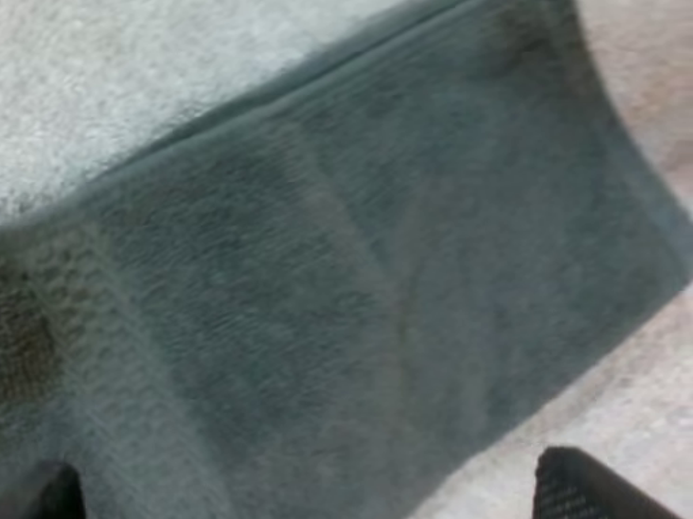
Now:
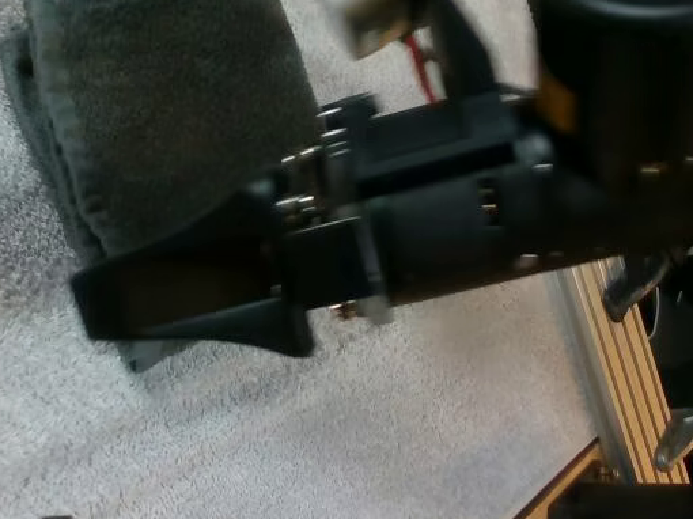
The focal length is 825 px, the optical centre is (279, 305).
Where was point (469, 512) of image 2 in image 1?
out of view
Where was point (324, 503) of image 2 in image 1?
out of view
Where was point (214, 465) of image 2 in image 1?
out of view
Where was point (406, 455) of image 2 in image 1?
out of view
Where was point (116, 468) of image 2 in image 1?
out of view
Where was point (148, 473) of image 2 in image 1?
out of view
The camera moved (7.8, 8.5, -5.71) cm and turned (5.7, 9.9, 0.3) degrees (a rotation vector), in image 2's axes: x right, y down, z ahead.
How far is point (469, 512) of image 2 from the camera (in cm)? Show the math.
Match in image 1: out of view, so can't triangulate
Depth by eye ≈ 48.5 cm
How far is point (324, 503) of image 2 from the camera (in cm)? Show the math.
Match in image 1: out of view, so can't triangulate
Depth by eye ≈ 40.6 cm
